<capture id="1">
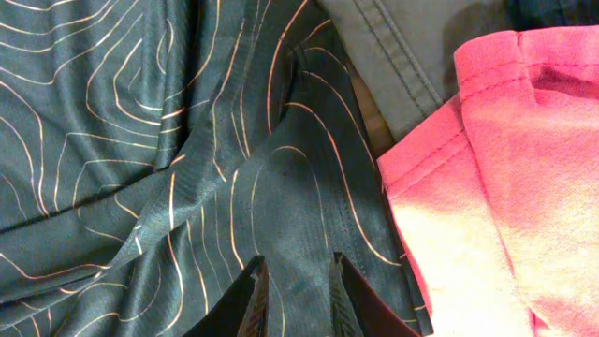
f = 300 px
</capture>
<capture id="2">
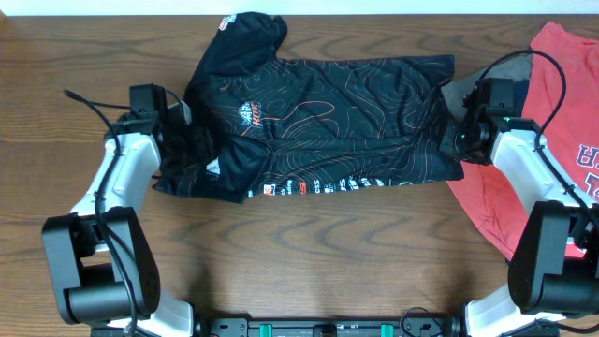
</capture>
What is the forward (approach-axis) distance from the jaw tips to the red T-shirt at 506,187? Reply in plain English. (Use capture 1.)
Approx. 0.03 metres.

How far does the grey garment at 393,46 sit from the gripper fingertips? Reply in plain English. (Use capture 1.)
Distance is 0.10 metres.

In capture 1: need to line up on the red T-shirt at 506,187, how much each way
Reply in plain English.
0.08 metres right and 0.02 metres up, roughly.

